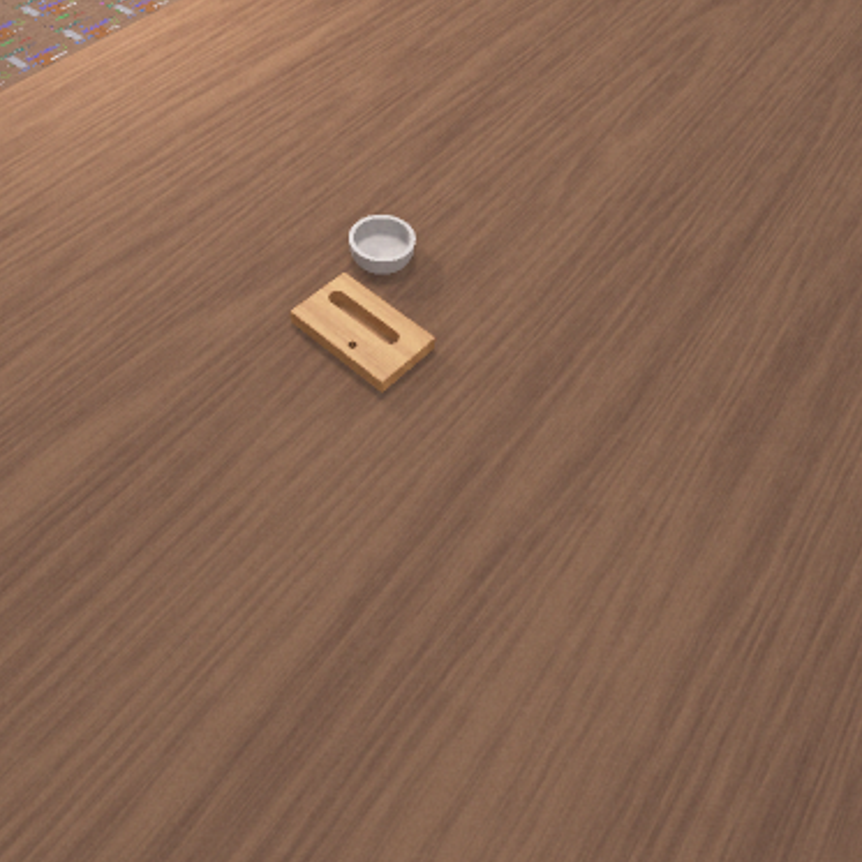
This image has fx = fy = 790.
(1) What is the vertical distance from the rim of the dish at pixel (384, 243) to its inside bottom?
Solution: approximately 1.2 cm
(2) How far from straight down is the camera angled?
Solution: approximately 33°
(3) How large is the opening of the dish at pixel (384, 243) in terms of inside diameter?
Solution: approximately 4.4 cm
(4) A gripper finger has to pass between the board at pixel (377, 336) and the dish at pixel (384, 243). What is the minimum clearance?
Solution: approximately 1.7 cm
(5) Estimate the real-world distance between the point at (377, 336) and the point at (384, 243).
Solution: approximately 9.1 cm
